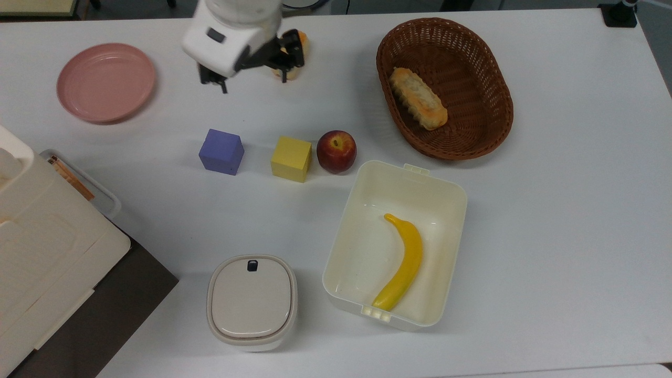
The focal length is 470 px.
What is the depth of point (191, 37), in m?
0.523
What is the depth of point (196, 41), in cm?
52.3
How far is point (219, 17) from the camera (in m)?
0.513
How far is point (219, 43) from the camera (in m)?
0.522
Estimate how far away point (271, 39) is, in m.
0.582
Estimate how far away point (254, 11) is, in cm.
50.1
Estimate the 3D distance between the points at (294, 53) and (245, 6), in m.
0.170
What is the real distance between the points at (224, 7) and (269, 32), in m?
0.067
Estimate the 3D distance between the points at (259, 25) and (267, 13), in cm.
1.8
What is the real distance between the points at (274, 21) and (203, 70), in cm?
15.1
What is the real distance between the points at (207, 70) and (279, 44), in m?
0.104
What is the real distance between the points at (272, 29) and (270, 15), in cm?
3.1
